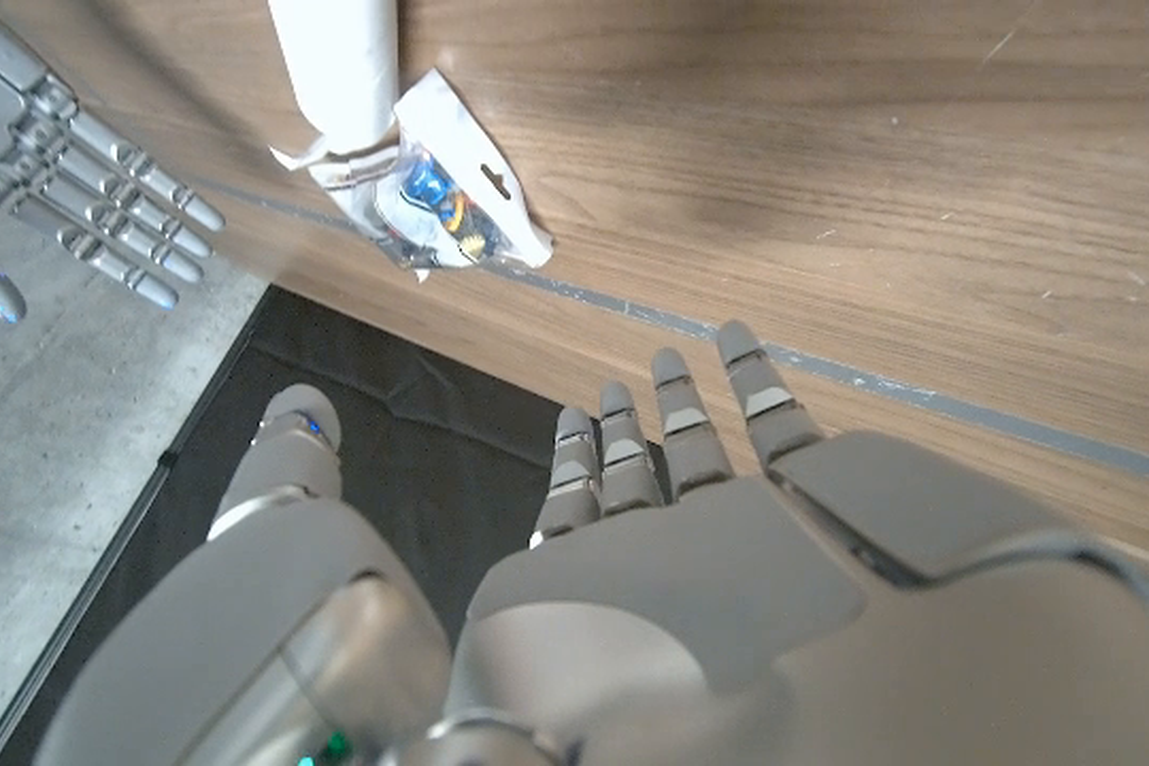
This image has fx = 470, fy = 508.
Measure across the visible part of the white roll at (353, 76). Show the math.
Physical size ≈ 4.6 cm
Edges: (290, 76), (396, 76)
Apparent size = 396 − 290 = 106 px
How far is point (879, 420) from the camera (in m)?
0.31
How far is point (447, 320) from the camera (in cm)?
54.6
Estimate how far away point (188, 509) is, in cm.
74.3
